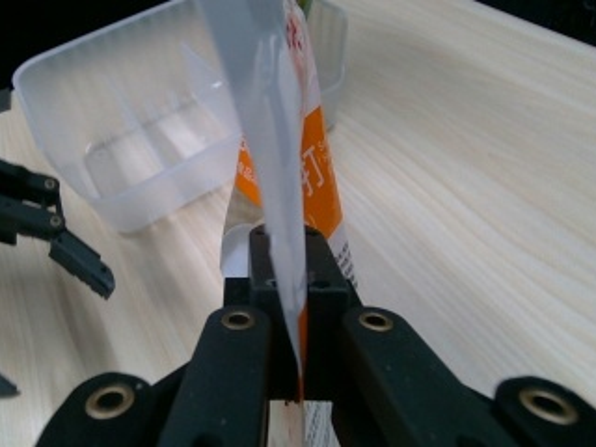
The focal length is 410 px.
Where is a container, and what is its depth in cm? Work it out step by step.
Position in the image: (125, 97)
Edge pixels: (98, 30), (172, 211)
Size in pixels = sqrt((172 - 98)^2 + (211 - 30)^2) = 196 px
True size ≈ 16.5 cm
Depth = focal length * true size / size in pixels = 410 * 16.5 / 196 = 34.5 cm
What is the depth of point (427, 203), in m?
0.296
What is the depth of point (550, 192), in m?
0.287
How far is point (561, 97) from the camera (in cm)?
34.5
